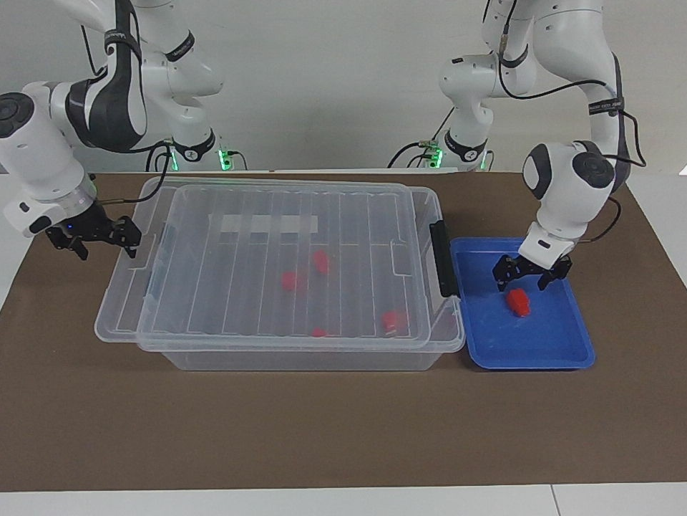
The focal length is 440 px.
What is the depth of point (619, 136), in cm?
80.0
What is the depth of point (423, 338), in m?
0.765
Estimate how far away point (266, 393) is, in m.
0.880
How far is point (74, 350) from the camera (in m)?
0.924
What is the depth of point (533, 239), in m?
0.801
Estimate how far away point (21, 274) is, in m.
1.029
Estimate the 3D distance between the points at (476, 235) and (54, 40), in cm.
156.5
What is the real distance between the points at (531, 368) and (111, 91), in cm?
90.9
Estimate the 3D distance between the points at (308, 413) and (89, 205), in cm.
54.2
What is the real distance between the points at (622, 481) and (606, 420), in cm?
10.9
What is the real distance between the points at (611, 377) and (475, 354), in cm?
28.7
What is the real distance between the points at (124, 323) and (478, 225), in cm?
85.3
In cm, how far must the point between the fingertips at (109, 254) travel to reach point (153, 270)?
9.9
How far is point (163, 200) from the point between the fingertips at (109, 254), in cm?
16.0
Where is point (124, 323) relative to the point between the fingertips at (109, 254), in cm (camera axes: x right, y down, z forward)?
7.4, 12.0, -9.1
